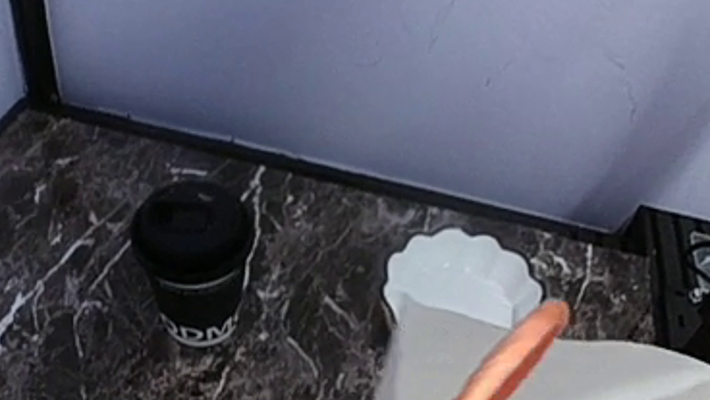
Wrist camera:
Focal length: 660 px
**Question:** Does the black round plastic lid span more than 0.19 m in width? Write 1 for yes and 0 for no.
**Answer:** 0

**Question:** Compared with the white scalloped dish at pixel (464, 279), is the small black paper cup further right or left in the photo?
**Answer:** left

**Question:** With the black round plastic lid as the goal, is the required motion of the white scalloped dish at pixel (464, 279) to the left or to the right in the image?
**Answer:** left

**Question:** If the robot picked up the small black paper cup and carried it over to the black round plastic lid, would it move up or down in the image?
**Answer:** up

